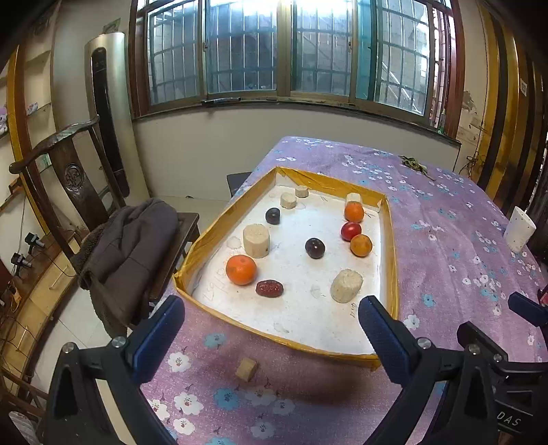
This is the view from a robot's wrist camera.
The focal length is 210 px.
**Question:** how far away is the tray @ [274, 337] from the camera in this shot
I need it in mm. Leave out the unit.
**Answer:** 156

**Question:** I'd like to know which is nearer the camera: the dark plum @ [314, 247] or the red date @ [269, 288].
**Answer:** red date

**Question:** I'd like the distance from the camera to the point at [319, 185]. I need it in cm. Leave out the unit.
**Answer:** 40

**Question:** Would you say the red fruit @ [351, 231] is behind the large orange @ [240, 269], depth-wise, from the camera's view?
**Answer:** yes

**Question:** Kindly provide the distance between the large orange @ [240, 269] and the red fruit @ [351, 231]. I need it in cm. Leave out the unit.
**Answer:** 17

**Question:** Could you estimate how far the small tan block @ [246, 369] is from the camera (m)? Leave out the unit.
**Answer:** 0.16

